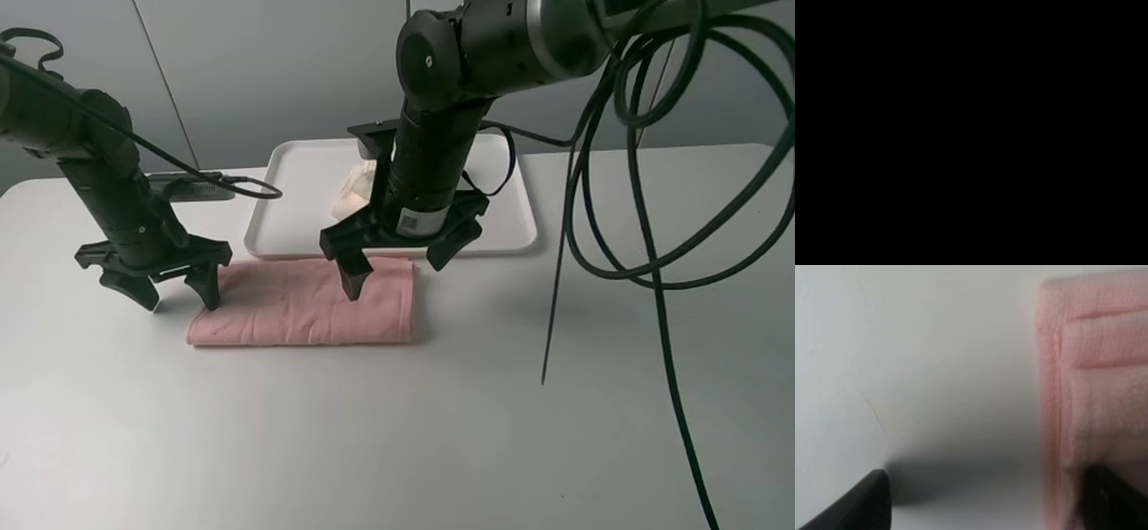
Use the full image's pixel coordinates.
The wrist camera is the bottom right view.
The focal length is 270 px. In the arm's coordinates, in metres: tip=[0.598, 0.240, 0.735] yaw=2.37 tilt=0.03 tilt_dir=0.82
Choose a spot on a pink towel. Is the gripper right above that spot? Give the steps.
Pink towel: pixel (1092, 392)
Where the gripper would land: (983, 477)
Offset right in the image ≈ 0.037 m
Offset up in the image ≈ 0.043 m
Image right, in the arm's axes = (cos(yaw), sin(yaw)) = (cos(2.37), sin(2.37)) = (-0.717, 0.697)
Image up, in the arm's axes = (-sin(yaw), cos(yaw)) = (-0.697, -0.717)
Move = offset right × image right + offset up × image up = 0.037 × (-0.717, 0.697) + 0.043 × (-0.697, -0.717) = (-0.056, -0.005) m
Goal = tip + move = (0.598, 0.240) + (-0.056, -0.005) = (0.542, 0.235) m
Distance to move = √((-0.056)² + (-0.005)²) = 0.056 m
Lined up (within 0.02 m)? 0.056 ≥ 0.02, so no
